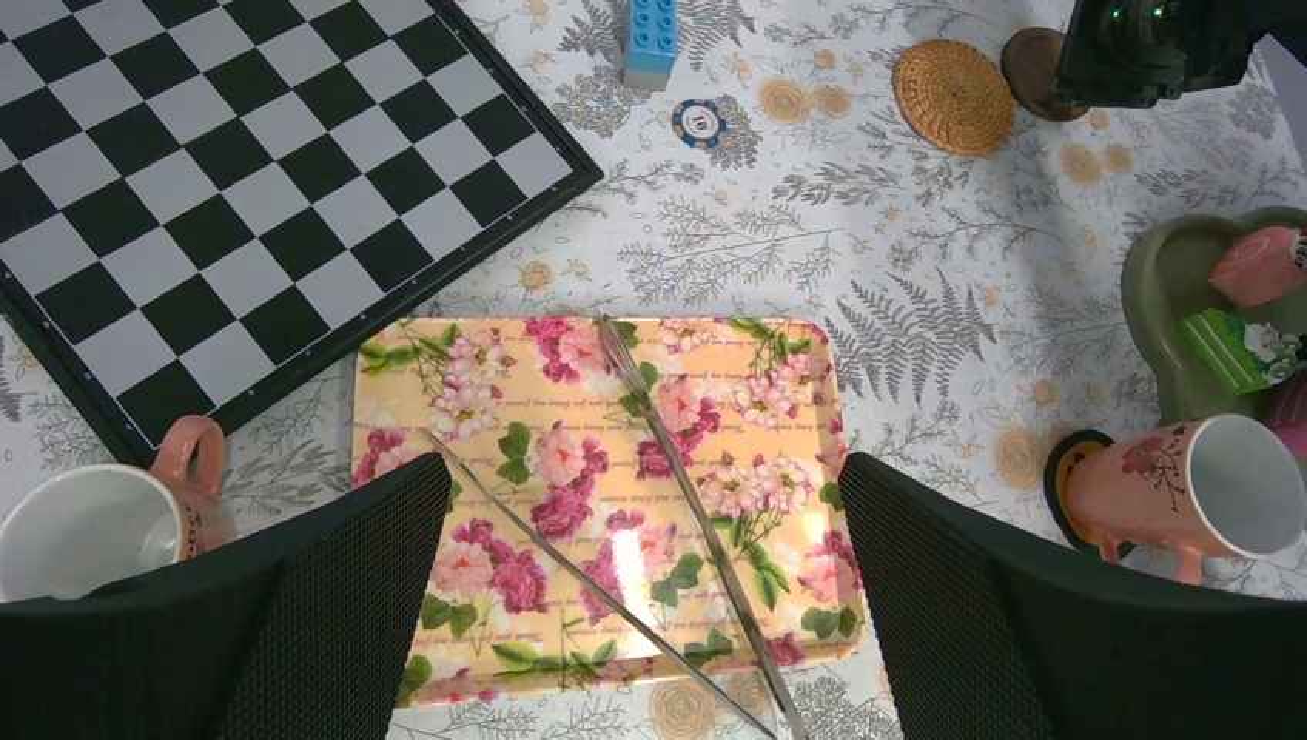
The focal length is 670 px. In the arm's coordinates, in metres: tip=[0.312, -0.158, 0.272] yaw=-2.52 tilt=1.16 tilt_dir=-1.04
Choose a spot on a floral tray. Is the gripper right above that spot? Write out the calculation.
Floral tray: pixel (506, 384)
Spot straight below the gripper: (561, 525)
Gap right in the image ≈ -0.037 m
Gap up in the image ≈ 0.083 m
Image right, in the arm's axes = (cos(yaw), sin(yaw)) = (cos(-2.52), sin(-2.52)) = (-0.813, -0.582)
Image up, in the arm's axes = (-sin(yaw), cos(yaw)) = (0.582, -0.813)
Move = gap right * image right + gap up * image up = -0.037 * (-0.813, -0.582) + 0.083 * (0.582, -0.813) = (0.078, -0.046) m
Goal = tip + move = (0.312, -0.158) + (0.078, -0.046) = (0.390, -0.204) m
Distance to move = sqrt(0.078^2 + (-0.046)^2) = 0.091 m
Lined up (within 0.02 m)? 0.091 >= 0.02, so no
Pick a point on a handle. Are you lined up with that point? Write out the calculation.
Handle: pixel (193, 435)
Spot straight below the gripper: (561, 525)
Gap right in the image ≈ -0.177 m
Gap up in the image ≈ 0.035 m
Image right, in the arm's axes = (cos(yaw), sin(yaw)) = (cos(-2.52), sin(-2.52)) = (-0.813, -0.582)
Image up, in the arm's axes = (-sin(yaw), cos(yaw)) = (0.582, -0.813)
Move = gap right * image right + gap up * image up = -0.177 * (-0.813, -0.582) + 0.035 * (0.582, -0.813) = (0.164, 0.075) m
Goal = tip + move = (0.312, -0.158) + (0.164, 0.075) = (0.476, -0.083) m
Distance to move = sqrt(0.164^2 + 0.075^2) = 0.180 m
Lined up (within 0.02 m)? 0.180 >= 0.02, so no
